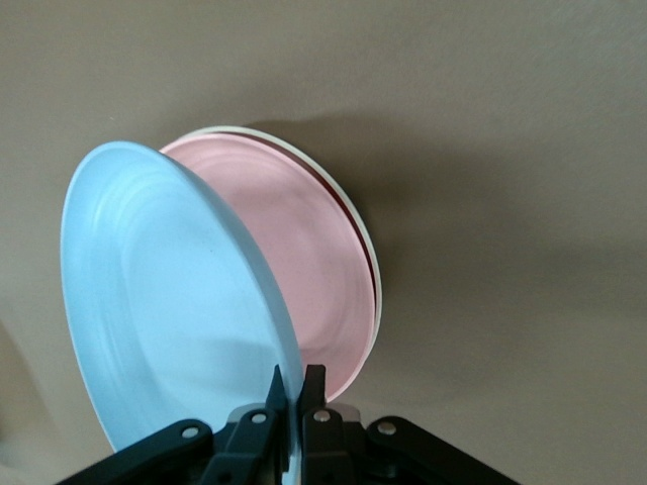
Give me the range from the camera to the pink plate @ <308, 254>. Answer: Approximately 10 inches.
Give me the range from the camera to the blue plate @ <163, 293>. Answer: Approximately 9 inches.
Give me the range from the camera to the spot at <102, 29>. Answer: Approximately 11 inches.
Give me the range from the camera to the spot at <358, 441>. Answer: Approximately 4 inches.
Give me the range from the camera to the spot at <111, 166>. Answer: Approximately 7 inches.
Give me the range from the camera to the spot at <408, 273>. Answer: Approximately 9 inches.
